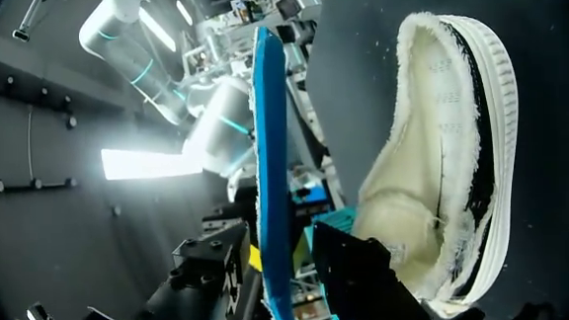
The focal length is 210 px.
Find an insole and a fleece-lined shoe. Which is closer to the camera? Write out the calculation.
Insole: pixel (270, 156), depth ≈ 7.2 cm
Fleece-lined shoe: pixel (443, 165), depth ≈ 14.4 cm
Comparison: 7.2 < 14.4
Answer: insole
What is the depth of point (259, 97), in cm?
7.0
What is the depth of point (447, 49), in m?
0.07
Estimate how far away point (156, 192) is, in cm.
288.7
